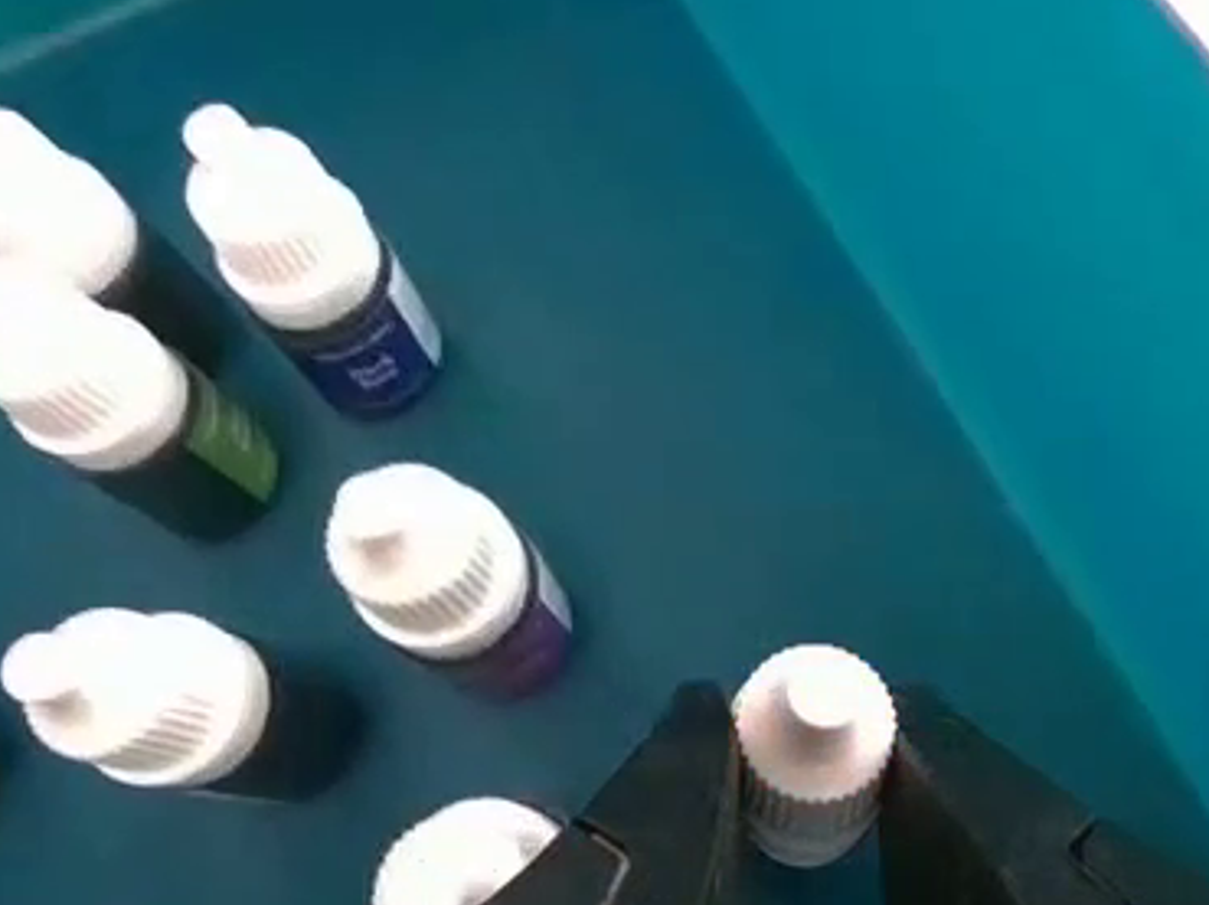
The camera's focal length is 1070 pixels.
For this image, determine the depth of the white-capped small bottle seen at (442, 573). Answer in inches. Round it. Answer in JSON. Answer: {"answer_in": 4}
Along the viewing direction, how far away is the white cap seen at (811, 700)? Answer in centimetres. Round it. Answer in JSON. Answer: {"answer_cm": 9}
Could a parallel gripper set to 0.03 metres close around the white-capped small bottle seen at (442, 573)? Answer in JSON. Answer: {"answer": true}
